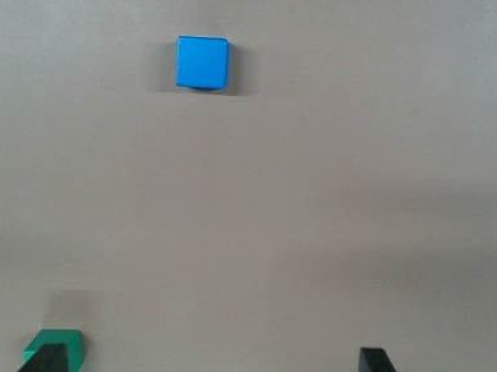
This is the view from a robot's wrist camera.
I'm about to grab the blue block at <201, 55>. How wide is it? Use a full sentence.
The real-world width of the blue block at <201, 55> is close to 4.9 centimeters.

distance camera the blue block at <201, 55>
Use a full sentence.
Along the camera's viewing axis, the blue block at <201, 55> is 48.7 centimeters out.

